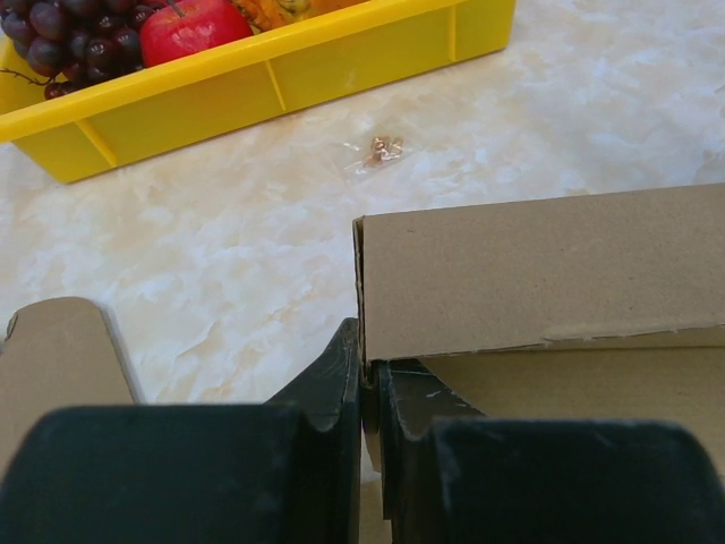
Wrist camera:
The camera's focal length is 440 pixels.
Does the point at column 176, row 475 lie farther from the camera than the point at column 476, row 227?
Nope

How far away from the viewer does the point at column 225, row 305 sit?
About 0.238 metres

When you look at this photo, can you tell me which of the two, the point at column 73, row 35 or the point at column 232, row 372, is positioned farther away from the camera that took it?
The point at column 73, row 35

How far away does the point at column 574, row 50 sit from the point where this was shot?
About 0.311 metres

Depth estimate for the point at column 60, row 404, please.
About 0.210 metres

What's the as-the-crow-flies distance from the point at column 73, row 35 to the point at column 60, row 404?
About 0.235 metres

